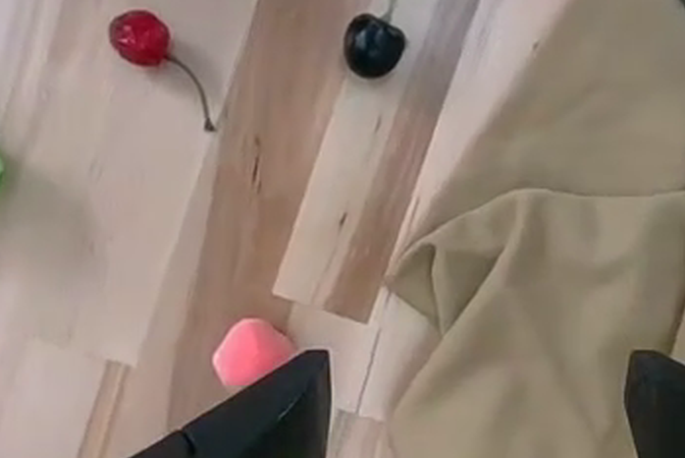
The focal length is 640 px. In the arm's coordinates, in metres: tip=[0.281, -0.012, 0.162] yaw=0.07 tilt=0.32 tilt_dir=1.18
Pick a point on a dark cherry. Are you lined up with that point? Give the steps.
Dark cherry: at (373, 48)
Going straight down, the gripper lands at: (398, 292)
Offset right in the picture ≈ -0.011 m
Offset up in the picture ≈ 0.102 m
Picture right, in the arm's axes = (cos(yaw), sin(yaw)) = (cos(0.07), sin(0.07)) = (0.998, 0.070)
Picture up, in the arm's axes = (-sin(yaw), cos(yaw)) = (-0.070, 0.998)
Move = offset right × picture right + offset up × picture up = -0.011 × (0.998, 0.070) + 0.102 × (-0.070, 0.998) = (-0.018, 0.101) m
New position = tip + move = (0.281, -0.012) + (-0.018, 0.101) = (0.263, 0.089) m
Distance to move = √((-0.018)² + 0.101²) = 0.103 m
Lined up (within 0.02 m)? 0.103 ≥ 0.02, so no
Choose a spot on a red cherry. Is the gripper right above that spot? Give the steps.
Red cherry: at (140, 38)
Going straight down, the gripper lands at: (398, 292)
Offset right in the picture ≈ -0.103 m
Offset up in the picture ≈ 0.103 m
Picture right, in the arm's axes = (cos(yaw), sin(yaw)) = (cos(0.07), sin(0.07)) = (0.998, 0.070)
Picture up, in the arm's axes = (-sin(yaw), cos(yaw)) = (-0.070, 0.998)
Move = offset right × picture right + offset up × picture up = -0.103 × (0.998, 0.070) + 0.103 × (-0.070, 0.998) = (-0.110, 0.096) m
New position = tip + move = (0.281, -0.012) + (-0.110, 0.096) = (0.171, 0.084) m
Distance to move = √((-0.110)² + 0.096²) = 0.146 m
Lined up (within 0.02 m)? 0.146 ≥ 0.02, so no
